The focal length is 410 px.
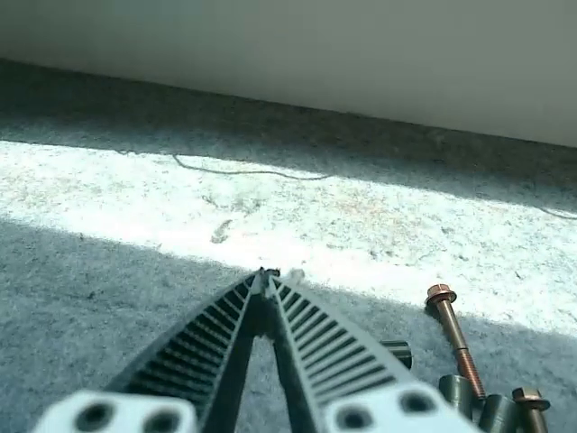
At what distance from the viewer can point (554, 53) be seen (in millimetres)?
405

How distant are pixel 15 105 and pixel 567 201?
0.559 metres

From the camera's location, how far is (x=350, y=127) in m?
0.454

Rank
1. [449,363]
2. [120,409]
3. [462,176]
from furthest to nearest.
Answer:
1. [462,176]
2. [449,363]
3. [120,409]

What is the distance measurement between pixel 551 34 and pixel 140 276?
1.423ft

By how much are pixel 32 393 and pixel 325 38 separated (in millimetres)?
390

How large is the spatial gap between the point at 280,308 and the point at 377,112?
40.2cm

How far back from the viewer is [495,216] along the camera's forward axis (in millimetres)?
367

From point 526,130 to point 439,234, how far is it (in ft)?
0.726

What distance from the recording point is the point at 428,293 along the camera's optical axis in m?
0.283

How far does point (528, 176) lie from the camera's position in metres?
0.418

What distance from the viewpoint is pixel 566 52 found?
403 mm

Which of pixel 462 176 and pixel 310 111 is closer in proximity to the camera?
pixel 462 176

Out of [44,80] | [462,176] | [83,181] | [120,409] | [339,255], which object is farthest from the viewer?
[44,80]

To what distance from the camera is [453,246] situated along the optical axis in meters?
0.332

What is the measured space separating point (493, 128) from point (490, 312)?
0.865ft

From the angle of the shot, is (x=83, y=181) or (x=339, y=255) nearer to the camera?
(x=339, y=255)

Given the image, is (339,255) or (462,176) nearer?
(339,255)

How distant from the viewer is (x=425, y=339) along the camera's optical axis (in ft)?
0.871

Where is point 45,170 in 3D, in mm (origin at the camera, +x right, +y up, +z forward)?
(-207, 39, 348)

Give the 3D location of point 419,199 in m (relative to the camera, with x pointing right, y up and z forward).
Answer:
(0.120, 0.015, 0.372)

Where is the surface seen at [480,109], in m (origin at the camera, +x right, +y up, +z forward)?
(0.215, 0.119, 0.454)

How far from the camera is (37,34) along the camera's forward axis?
1.509 ft
